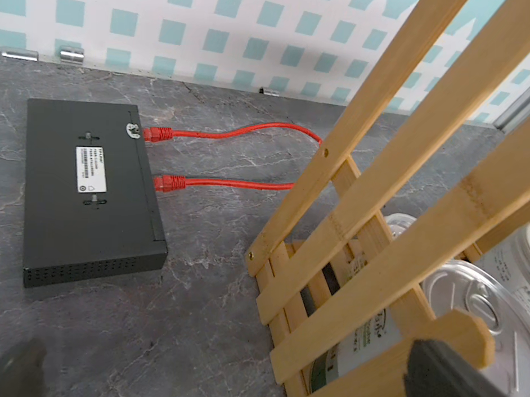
Verify: width of the black box > 200 millimetres? Write 1 for yes and 0 for no. 0
Which has the larger distance to the camera, the white-lidded silver canister at [522, 371] or the black box? black box
Now find how far the black box at [94, 230] is from the white-lidded silver canister at [522, 371]. Measure in millimetres. Just the number. 262
